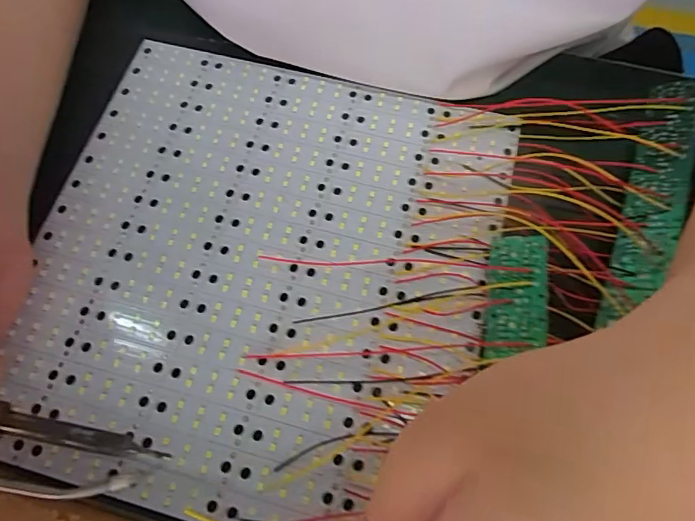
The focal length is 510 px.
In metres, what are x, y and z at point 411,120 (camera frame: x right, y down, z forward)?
(0.036, -0.079, 0.290)

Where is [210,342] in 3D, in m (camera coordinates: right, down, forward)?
(-0.065, 0.039, 0.241)

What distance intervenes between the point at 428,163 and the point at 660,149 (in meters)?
0.12

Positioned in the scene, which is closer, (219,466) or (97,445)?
(97,445)

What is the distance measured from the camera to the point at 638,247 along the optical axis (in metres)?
0.24

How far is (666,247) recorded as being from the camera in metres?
0.23

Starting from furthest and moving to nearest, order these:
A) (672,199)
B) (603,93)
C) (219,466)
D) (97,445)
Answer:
(603,93)
(672,199)
(219,466)
(97,445)

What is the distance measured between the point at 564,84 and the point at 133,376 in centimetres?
28.7

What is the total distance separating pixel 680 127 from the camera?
0.874 ft

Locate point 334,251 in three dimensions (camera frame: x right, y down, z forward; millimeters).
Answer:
(-7, -5, 259)

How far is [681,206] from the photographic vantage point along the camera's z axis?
0.24 meters

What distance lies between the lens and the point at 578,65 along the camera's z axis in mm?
310

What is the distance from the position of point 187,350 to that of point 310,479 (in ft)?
0.27

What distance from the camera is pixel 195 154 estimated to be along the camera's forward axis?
0.926 ft

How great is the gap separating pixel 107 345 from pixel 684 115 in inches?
12.33

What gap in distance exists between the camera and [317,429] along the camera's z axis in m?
0.23

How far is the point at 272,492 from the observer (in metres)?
0.22

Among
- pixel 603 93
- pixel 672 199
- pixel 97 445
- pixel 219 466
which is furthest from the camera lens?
pixel 603 93

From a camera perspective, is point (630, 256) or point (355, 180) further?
point (355, 180)

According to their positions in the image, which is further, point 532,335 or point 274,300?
point 274,300

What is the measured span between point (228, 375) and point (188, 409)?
23 millimetres

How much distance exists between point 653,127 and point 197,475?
28.6 centimetres

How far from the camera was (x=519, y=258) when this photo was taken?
0.795 ft
